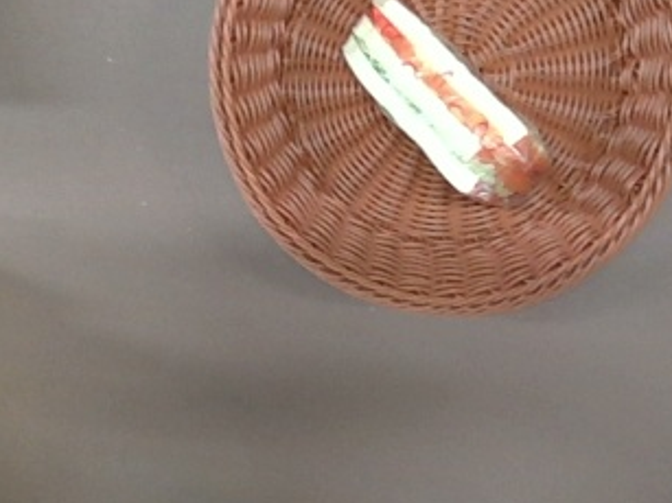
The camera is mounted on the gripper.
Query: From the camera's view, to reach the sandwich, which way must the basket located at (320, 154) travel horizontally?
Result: right
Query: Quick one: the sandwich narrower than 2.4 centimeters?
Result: no
